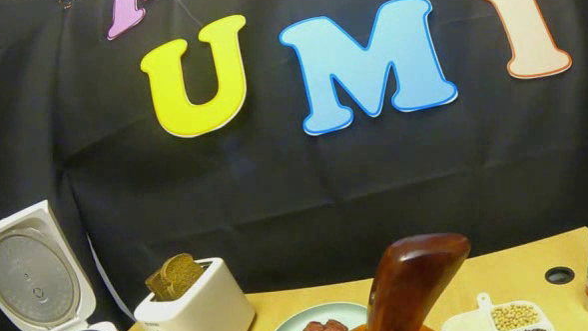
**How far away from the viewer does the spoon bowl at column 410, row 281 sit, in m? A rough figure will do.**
Approx. 0.08 meters

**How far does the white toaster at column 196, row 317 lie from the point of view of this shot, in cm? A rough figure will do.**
Approx. 45 centimeters

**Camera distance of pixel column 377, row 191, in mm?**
Approx. 688 millimeters

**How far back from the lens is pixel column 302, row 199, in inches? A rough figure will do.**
Approx. 29 inches

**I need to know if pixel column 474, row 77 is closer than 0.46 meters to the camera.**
No

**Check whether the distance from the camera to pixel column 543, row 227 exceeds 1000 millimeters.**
No

